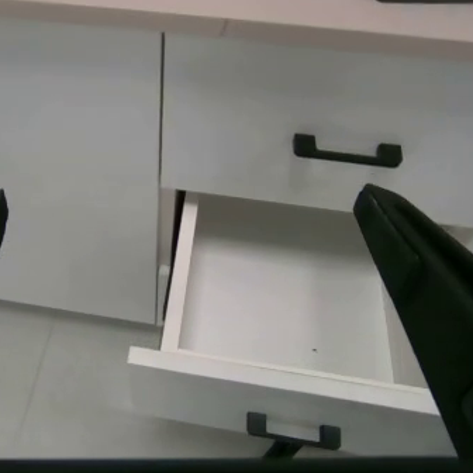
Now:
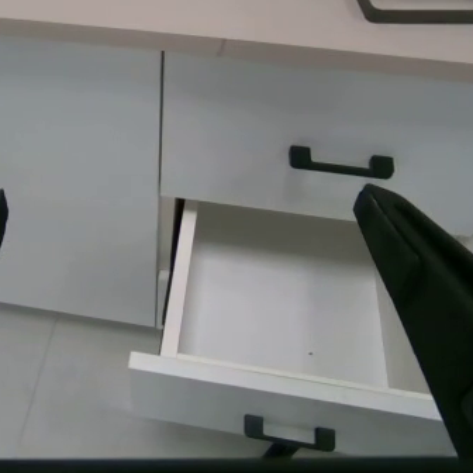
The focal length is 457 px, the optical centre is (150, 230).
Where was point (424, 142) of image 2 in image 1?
[433, 129]
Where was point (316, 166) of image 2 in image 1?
[321, 155]
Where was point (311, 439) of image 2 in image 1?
[316, 437]
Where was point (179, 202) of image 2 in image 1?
[180, 193]
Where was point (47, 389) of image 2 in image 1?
[45, 387]
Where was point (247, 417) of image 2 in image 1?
[249, 414]
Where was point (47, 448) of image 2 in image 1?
[45, 447]
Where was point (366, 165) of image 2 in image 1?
[373, 153]
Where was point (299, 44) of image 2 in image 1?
[304, 24]
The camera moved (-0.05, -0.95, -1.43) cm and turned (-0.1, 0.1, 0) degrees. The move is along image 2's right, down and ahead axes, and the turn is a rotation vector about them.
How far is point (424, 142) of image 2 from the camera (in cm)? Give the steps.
Same point in image 1: (433, 129)
Lens distortion: too large to triangulate
Depth ~ 41.5 cm
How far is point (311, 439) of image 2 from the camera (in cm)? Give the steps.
Same point in image 1: (316, 437)
Lens distortion: small
Without the rotation = (316, 437) rotated by (0.1, -0.1, 0) degrees = (315, 436)
Shift in x = 315 - 311 = 4 px, too small to triangulate
Depth ~ 49.4 cm
